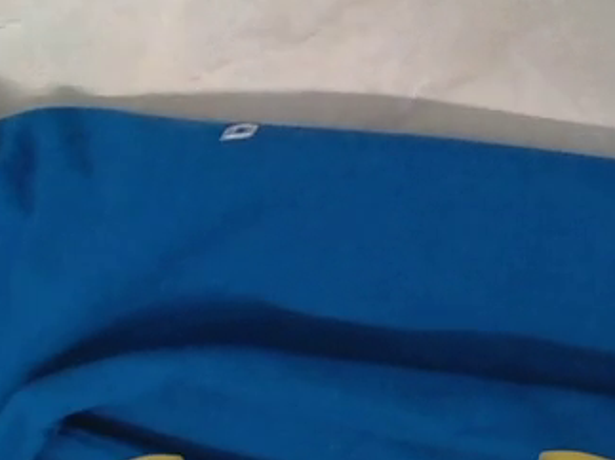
[request] Compute the depth of point <271, 415> in camera coordinates. (in centimetres)
[reply] 18.9
[request] Next: point <476, 135> or point <145, 42>, which is closer to the camera?
[reply] point <476, 135>
[request] how far is point <271, 415> from point <145, 42> in real life
(in centimetres)
[reply] 10.6
[request] How far away does point <452, 297> sit from the point where this was shot? (in centimetres)
[reply] 16.2
[request] Does point <343, 6> or point <535, 183> sit farther from the camera?
[reply] point <343, 6>
